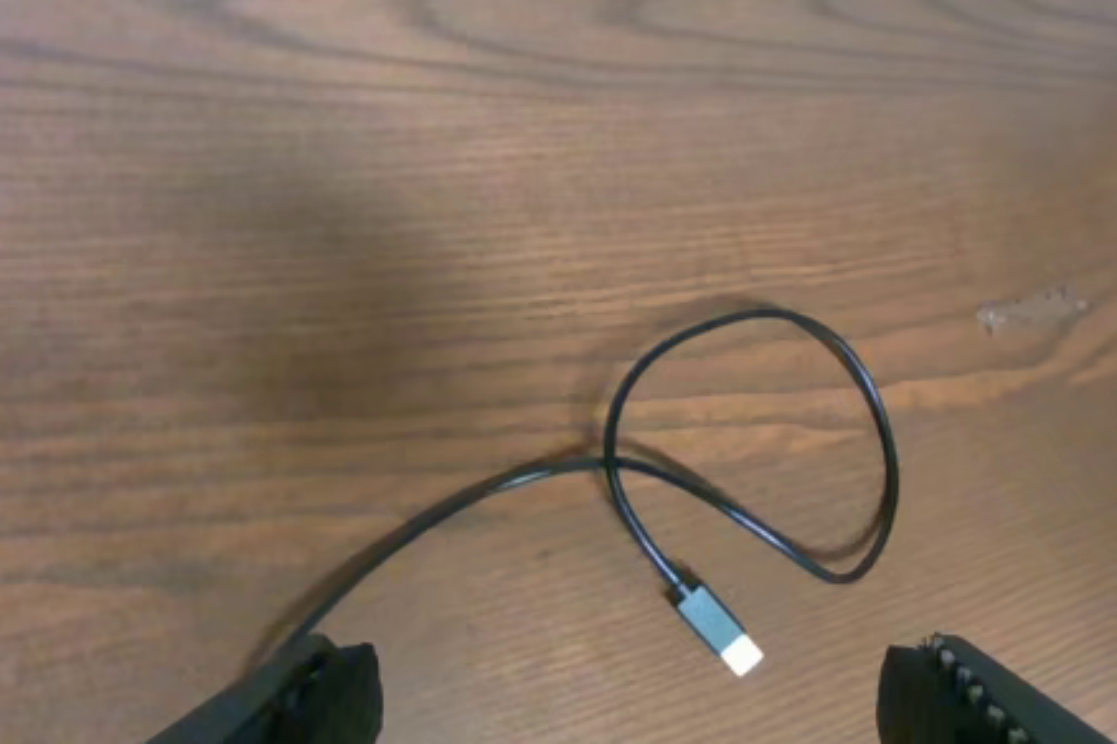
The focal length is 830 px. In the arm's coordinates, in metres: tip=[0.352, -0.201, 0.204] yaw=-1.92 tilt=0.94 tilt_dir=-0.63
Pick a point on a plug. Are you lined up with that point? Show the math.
Plug: at (717, 628)
Spot straight below the gripper: (411, 739)
Error right in the picture: about 0.108 m
Error up in the picture: about 0.042 m
Picture right, in the arm's axes = (cos(yaw), sin(yaw)) = (cos(-1.92), sin(-1.92)) = (-0.342, -0.940)
Picture up, in the arm's axes = (-sin(yaw), cos(yaw)) = (0.940, -0.342)
Move = error right * picture right + error up * picture up = 0.108 * (-0.342, -0.940) + 0.042 * (0.940, -0.342) = (0.003, -0.116) m
Goal = tip + move = (0.352, -0.201) + (0.003, -0.116) = (0.355, -0.317) m
Distance to move = sqrt(0.003^2 + (-0.116)^2) = 0.116 m
Lined up (within 0.02 m)? 0.116 >= 0.02, so no
